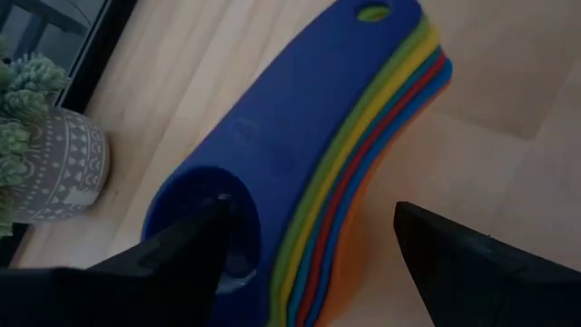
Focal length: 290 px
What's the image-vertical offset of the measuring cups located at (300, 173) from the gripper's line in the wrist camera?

up by 2.6 cm

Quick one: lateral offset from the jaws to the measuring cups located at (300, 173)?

left by 0.8 cm

